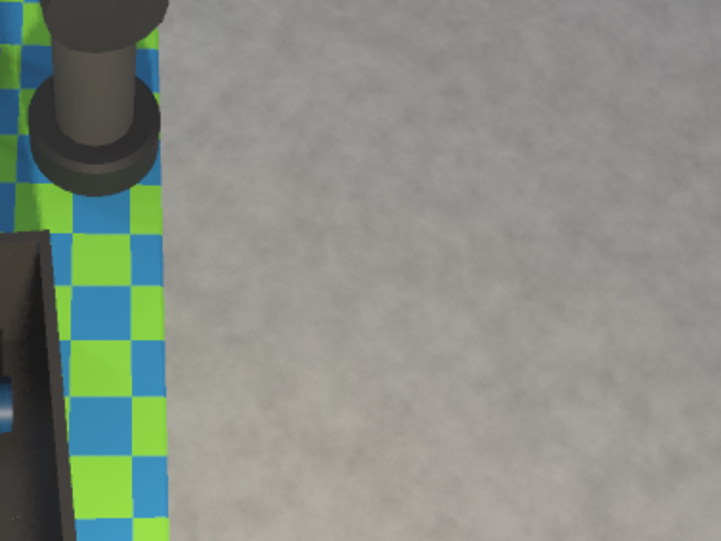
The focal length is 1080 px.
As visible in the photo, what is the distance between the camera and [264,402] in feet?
5.17

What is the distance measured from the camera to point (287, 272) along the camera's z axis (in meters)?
1.68

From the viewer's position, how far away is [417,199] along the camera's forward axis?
5.879 feet

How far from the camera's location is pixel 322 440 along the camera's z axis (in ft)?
5.15

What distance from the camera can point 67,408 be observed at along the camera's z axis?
1.963 ft

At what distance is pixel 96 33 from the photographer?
53.3 centimetres

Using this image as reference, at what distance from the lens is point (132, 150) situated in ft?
2.11
